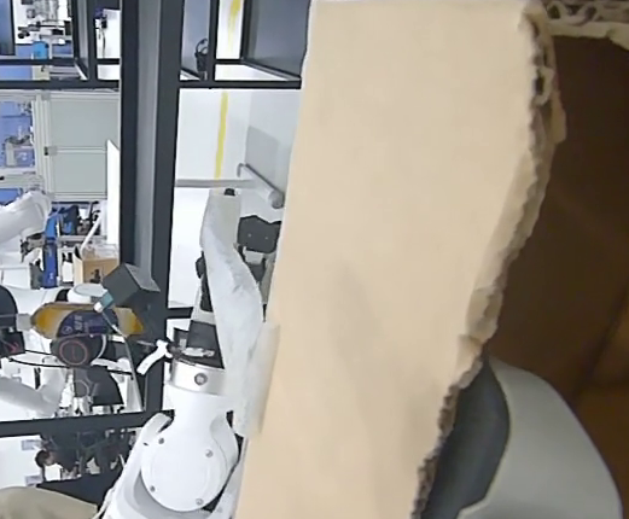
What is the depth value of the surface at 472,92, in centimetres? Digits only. 12.4
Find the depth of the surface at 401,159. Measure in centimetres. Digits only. 14.7
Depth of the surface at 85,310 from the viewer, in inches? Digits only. 33.5
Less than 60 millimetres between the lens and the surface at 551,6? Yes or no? No
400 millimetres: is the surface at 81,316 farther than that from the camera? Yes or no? Yes
